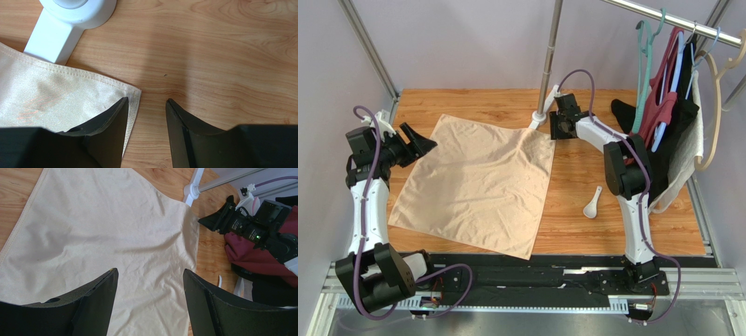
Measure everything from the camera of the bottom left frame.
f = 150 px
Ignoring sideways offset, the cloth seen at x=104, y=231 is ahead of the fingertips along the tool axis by 6.8 inches.
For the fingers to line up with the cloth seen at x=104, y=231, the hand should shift 4.1 inches to the left.
